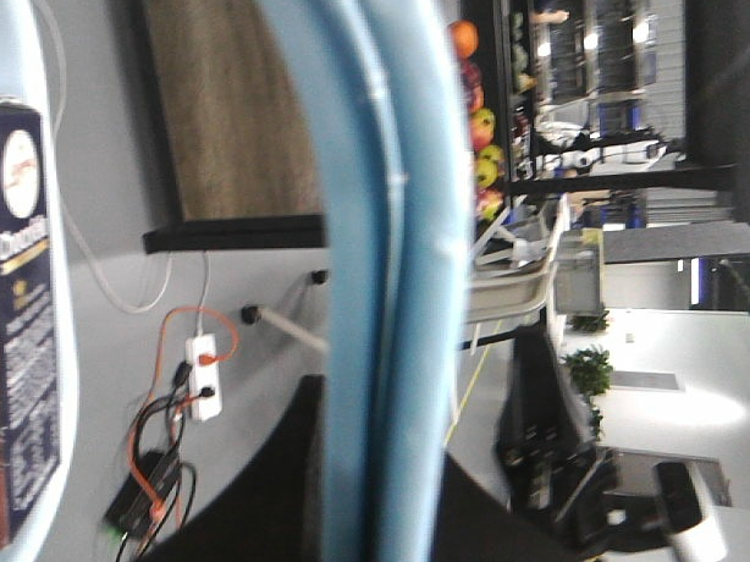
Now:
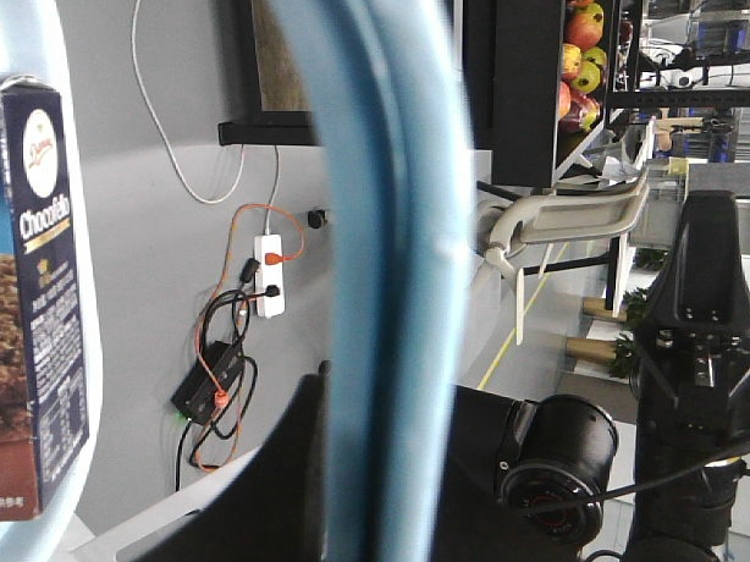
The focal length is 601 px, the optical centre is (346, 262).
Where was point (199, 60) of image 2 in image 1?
[122, 176]
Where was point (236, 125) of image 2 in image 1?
[161, 234]
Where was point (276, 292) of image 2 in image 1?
[212, 393]
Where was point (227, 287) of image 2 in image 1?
[160, 394]
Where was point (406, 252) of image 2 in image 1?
moved
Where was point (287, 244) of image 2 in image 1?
[221, 344]
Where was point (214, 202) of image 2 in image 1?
[142, 309]
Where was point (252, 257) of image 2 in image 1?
[184, 360]
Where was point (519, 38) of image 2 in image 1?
hidden
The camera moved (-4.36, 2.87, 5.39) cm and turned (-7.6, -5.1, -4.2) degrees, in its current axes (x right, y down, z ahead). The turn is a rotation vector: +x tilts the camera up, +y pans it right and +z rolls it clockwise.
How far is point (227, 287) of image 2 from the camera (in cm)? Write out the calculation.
Match in image 1: (160, 394)
Lens distortion: small
Corrected for the turn = (160, 394) rotated by (7.6, 5.1, 4.2) degrees = (214, 299)
Disparity in x = 214 − 227 = -13 px
Pixels from centre = 214 − 346 = -132 px
Depth = (focal length × move right − pixels from centre × move ahead) / disparity = (601 × (-4.36) − (-132) × 5.39) / (-13) = (-2620.36 − (-711.48)) / (-13) = -1908.88 / (-13) = 146.8 cm
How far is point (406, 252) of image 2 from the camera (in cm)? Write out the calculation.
Match in image 1: it moved, so can't triangulate
Depth ≈ 6.6 cm
